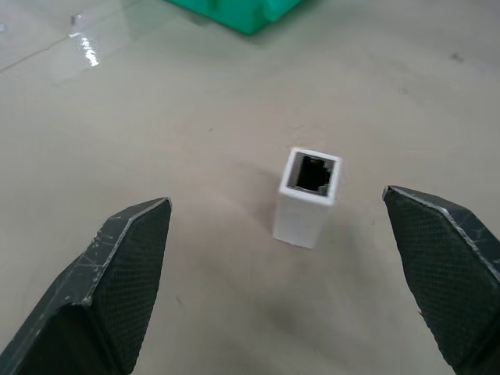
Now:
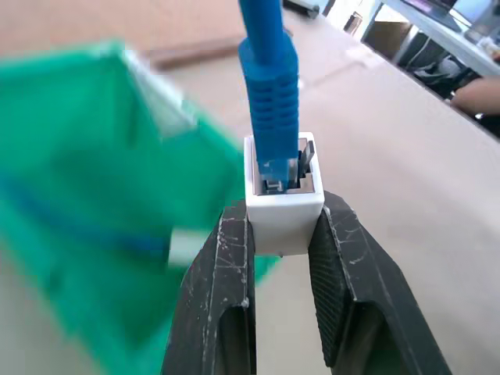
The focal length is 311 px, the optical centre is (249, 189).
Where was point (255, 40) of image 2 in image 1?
moved
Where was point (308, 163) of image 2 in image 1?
moved
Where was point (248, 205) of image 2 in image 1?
moved
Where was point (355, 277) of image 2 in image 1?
on the gripper
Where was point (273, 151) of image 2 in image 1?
moved
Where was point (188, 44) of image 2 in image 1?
out of view
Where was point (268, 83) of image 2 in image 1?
moved
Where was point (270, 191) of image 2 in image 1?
moved
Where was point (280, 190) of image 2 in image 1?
moved
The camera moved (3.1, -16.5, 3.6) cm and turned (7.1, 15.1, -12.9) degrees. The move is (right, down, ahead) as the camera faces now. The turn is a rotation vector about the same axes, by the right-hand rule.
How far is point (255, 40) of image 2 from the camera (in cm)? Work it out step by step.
In image 1: it moved, so can't triangulate
Estimated depth ≈ 5.6 cm
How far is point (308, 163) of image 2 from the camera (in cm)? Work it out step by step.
In image 1: it moved, so can't triangulate
Estimated depth ≈ 8.0 cm
